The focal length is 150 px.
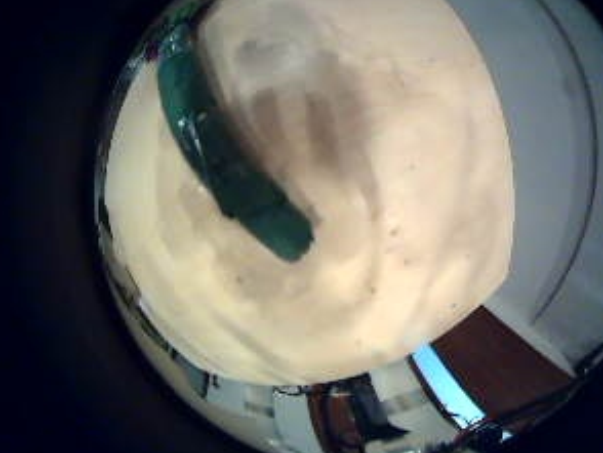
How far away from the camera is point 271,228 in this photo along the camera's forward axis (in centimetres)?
10.2

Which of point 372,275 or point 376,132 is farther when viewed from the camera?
point 372,275

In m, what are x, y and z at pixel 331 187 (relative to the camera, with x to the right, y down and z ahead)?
(0.021, -0.029, 0.113)

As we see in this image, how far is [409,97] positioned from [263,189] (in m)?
0.133

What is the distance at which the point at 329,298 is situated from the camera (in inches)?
6.15

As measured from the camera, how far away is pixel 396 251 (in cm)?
12.6

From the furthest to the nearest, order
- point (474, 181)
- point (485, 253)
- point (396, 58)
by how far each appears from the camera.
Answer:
1. point (485, 253)
2. point (474, 181)
3. point (396, 58)

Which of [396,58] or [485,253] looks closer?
[396,58]

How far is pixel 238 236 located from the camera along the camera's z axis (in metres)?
0.143

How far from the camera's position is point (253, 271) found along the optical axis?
0.155 meters

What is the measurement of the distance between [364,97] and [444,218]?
13.7 centimetres

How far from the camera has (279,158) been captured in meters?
0.112

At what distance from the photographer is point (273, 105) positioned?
9.8 centimetres

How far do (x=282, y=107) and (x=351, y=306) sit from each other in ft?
0.642

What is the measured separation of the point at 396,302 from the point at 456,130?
0.203m

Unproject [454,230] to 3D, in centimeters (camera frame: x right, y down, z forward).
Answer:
(15.5, 1.4, 10.9)

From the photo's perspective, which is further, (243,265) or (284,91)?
(243,265)

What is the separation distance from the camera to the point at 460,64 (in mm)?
37

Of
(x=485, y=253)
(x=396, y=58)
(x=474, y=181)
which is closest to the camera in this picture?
(x=396, y=58)

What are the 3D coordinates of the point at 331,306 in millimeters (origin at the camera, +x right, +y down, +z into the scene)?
(25, 86, 161)

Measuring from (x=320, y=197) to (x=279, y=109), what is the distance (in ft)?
0.242

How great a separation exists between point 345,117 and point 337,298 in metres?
0.166

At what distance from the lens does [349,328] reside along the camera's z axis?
176 mm
